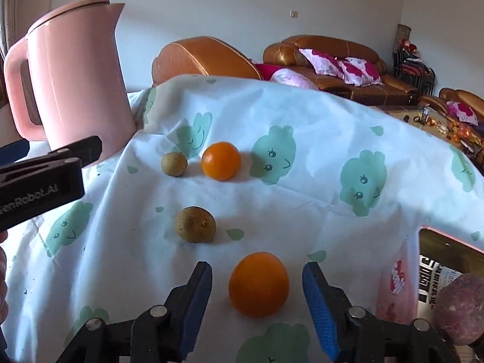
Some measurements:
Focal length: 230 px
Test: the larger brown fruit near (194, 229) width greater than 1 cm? yes
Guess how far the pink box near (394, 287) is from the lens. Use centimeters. Maybe 11 cm.
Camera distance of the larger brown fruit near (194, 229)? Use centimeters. The depth is 15 cm.
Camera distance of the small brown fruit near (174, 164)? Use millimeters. Approximately 208 mm.
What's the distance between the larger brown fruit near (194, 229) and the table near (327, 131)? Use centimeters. It's about 16 cm.
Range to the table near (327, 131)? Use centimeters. Maybe 21 cm.
